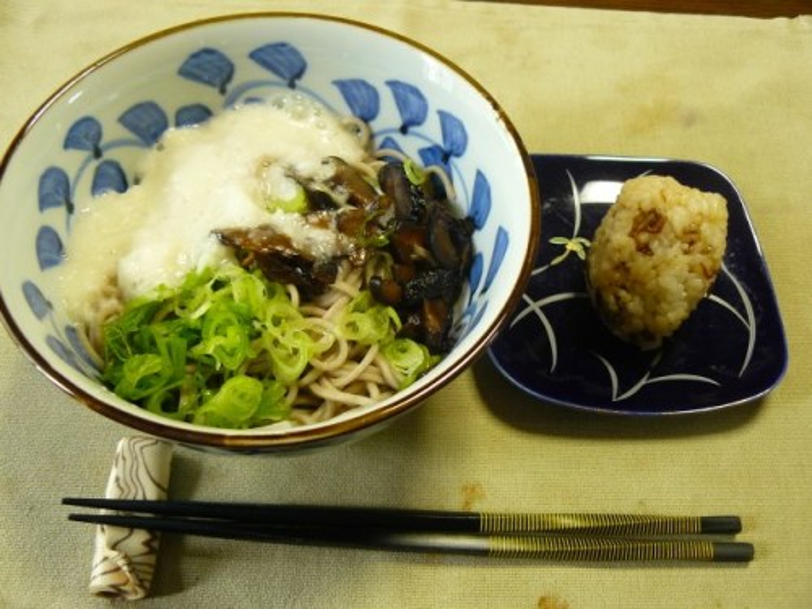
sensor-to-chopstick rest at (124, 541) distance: 0.33m
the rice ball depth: 0.38m
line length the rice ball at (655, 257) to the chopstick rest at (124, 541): 0.20m
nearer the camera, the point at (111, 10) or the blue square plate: the blue square plate
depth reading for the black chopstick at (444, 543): 0.34m
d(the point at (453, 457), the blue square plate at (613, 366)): 0.07m
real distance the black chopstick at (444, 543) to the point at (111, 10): 0.29m
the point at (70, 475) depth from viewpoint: 0.35m
